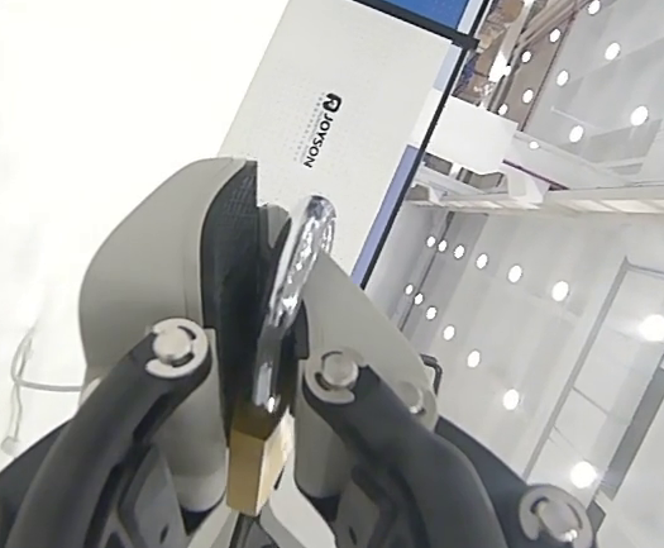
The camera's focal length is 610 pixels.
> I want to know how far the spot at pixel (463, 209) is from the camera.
About 33.4 ft
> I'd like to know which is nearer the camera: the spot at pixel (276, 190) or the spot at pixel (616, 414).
The spot at pixel (276, 190)
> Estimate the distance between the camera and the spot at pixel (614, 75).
About 28.8 ft
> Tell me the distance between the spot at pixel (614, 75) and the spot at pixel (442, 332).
About 15.2 ft
